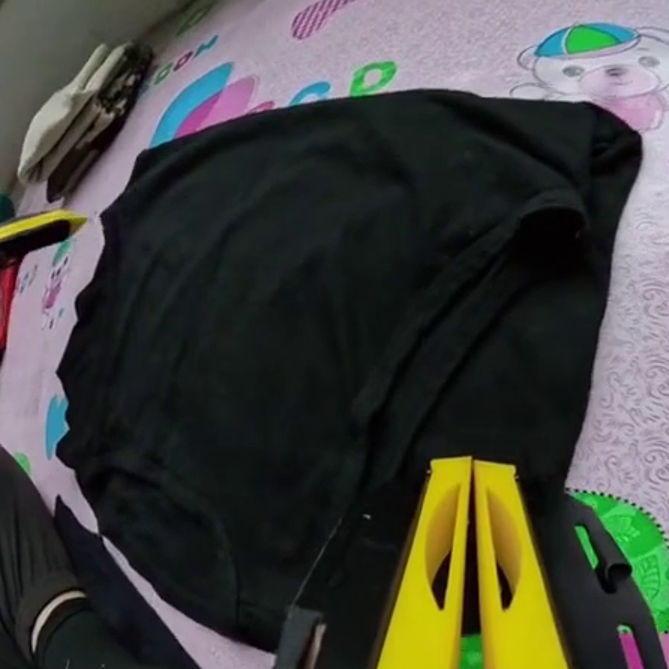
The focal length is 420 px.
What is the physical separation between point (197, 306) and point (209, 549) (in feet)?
0.651

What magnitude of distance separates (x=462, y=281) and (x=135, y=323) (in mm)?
344

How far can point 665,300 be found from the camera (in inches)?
7.01

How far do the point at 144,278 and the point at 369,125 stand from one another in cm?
27.1

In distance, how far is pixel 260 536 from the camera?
10.71 inches

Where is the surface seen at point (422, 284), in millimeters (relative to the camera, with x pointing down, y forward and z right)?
(-31, 253, 51)

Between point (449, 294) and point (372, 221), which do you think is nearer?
point (449, 294)

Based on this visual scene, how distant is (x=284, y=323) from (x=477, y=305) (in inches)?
5.45

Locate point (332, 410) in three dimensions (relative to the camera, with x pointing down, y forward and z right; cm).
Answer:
(4.6, 26.4, -0.2)

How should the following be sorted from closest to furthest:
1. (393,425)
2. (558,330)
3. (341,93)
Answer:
(558,330) < (393,425) < (341,93)

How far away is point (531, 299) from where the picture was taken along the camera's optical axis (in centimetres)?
21.3

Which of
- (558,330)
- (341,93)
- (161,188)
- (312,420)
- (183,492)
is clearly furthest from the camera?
(161,188)

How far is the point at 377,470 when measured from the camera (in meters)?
0.232

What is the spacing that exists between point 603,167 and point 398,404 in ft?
0.622

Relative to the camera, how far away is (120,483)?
0.390 metres

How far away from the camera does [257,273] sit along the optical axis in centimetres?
33.9

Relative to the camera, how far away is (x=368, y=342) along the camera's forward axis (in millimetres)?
264

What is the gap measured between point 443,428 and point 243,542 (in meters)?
0.170

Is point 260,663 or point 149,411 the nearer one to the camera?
point 260,663

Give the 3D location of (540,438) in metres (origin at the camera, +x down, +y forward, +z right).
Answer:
(0.050, 0.189, 0.102)

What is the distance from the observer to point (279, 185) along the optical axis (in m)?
0.362

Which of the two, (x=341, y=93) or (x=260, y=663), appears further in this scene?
(x=341, y=93)

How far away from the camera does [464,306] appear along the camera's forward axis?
0.759 ft
